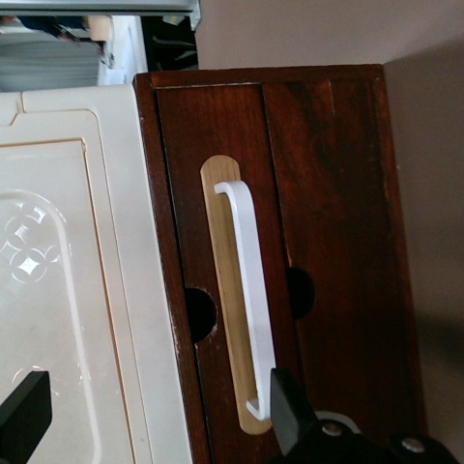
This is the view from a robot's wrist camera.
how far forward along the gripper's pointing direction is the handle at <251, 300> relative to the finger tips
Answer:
3.1 in
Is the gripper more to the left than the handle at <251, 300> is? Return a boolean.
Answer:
true
